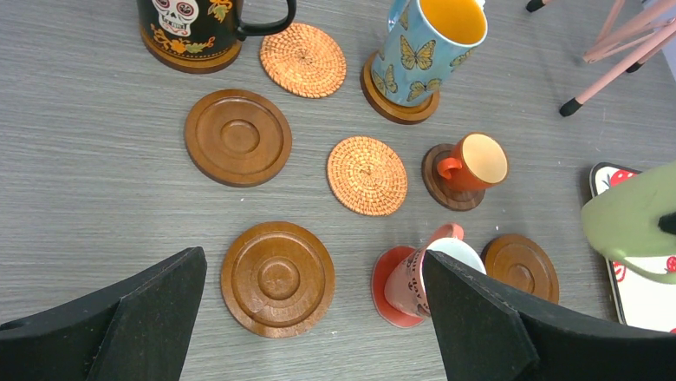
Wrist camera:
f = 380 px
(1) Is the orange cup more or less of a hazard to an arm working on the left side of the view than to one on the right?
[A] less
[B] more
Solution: [A]
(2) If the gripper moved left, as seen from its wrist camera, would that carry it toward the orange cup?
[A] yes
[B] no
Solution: [B]
